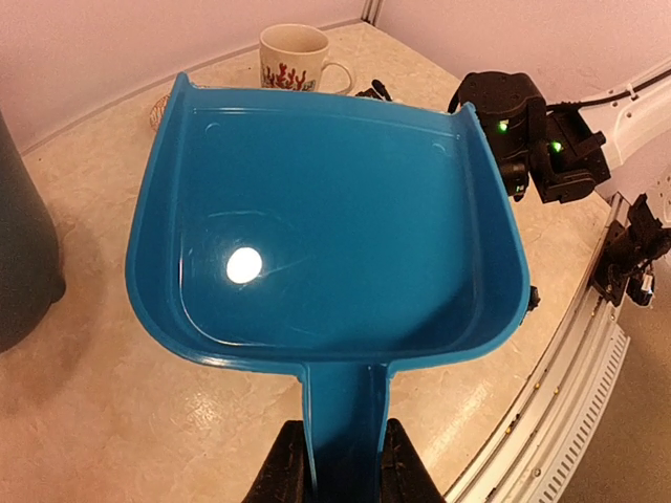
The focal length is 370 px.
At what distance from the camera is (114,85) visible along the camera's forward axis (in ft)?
1.655

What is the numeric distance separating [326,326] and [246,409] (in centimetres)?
26.3

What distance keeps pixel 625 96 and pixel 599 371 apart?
1.159 feet

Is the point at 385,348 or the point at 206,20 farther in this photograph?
the point at 206,20

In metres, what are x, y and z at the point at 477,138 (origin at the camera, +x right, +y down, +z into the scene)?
(0.055, -0.044, 0.133)

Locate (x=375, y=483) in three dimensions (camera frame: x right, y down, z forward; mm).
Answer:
(9, 53, 74)

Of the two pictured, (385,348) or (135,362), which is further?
(135,362)

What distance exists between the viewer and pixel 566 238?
0.521 m

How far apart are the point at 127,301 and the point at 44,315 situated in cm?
10.8

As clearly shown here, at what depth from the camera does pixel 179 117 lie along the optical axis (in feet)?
0.400

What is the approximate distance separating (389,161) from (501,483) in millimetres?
370

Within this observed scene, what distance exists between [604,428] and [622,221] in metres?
0.438

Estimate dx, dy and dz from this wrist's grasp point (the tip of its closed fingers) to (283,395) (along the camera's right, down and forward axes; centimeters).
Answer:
(-5.2, 8.7, 24.1)

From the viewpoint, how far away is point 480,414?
1.165 feet

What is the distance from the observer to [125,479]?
0.261 m

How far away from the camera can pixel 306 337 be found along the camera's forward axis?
105mm

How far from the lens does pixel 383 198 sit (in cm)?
12.6

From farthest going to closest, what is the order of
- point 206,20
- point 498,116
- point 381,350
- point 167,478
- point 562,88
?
1. point 562,88
2. point 206,20
3. point 167,478
4. point 498,116
5. point 381,350

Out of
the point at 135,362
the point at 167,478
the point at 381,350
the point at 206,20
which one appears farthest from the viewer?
the point at 206,20

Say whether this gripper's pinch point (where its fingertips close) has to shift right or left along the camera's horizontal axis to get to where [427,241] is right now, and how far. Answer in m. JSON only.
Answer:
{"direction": "right", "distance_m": 0.029}

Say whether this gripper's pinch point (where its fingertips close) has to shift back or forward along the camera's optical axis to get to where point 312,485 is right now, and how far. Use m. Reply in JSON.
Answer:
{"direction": "back", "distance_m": 0.022}

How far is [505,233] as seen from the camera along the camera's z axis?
11.1cm

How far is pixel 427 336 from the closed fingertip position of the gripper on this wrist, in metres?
0.039

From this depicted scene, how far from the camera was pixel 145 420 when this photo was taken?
0.969 feet

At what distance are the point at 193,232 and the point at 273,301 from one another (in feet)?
0.111

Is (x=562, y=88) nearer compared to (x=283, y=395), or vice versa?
(x=283, y=395)

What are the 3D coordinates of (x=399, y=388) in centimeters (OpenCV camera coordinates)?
(6.5, 13.9, 35.8)
